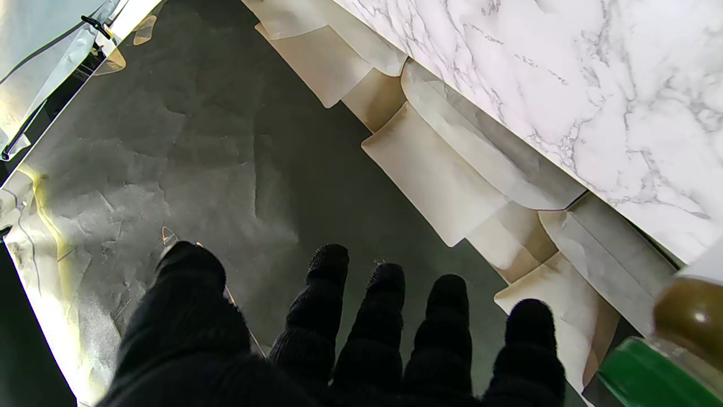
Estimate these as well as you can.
I need to know: is the spot at pixel column 227, row 156 nearer the camera than the spot at pixel column 583, row 267 is?
A: Yes
B: No
Answer: B: No
I need to know: is the spot at pixel column 603, row 186 nearer the camera than the spot at pixel column 61, row 229 is?
A: Yes
B: No
Answer: A: Yes
I need to know: is the spot at pixel column 514, row 17 nearer the camera than the spot at pixel column 145, row 123 is?
A: Yes
B: No
Answer: A: Yes
Tell me the distance between the spot at pixel column 603, row 186 and the spot at pixel column 514, row 17.
A: 0.120 m
B: 0.212 m
Answer: B: 0.212 m
How long would a straight line from the spot at pixel column 583, row 267 to the spot at pixel column 227, row 156 be?
A: 2.900 m
B: 1.510 m
C: 0.786 m
Answer: C: 0.786 m
How far is the spot at pixel column 61, row 229 from the spot at pixel column 145, row 123?
A: 0.976 m
B: 0.393 m
C: 0.619 m
D: 0.249 m
Answer: B: 0.393 m
